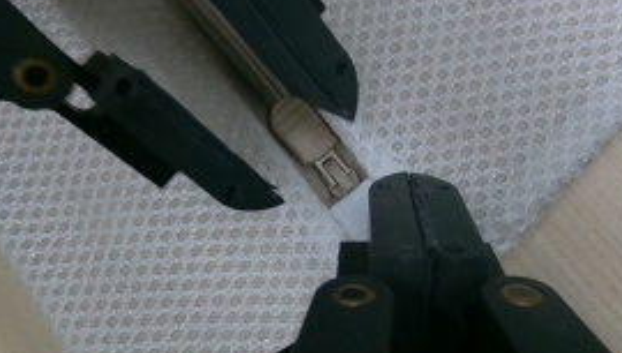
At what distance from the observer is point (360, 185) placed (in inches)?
4.76

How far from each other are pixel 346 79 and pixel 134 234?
0.067 m

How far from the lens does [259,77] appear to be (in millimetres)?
130

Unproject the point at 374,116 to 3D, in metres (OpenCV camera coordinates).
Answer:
(0.016, -0.015, 0.123)

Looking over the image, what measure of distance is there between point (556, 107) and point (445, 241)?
0.064 metres

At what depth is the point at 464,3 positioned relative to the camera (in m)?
0.122

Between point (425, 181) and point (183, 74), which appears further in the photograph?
point (183, 74)

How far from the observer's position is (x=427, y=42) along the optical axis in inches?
4.85

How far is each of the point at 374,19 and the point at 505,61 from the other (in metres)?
0.034

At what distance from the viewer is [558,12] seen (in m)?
0.118

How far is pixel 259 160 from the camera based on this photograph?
0.417ft

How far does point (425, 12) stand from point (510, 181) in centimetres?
4.7

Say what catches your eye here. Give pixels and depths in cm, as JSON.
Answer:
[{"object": "slider", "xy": [302, 128], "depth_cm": 12.5}]

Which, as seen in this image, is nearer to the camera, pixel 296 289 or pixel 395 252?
pixel 395 252

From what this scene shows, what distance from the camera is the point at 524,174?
4.50 inches

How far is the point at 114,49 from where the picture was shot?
0.459ft

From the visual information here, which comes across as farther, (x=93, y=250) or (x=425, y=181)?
(x=93, y=250)

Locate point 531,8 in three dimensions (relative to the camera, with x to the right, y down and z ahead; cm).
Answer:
(5.4, -4.2, 11.9)
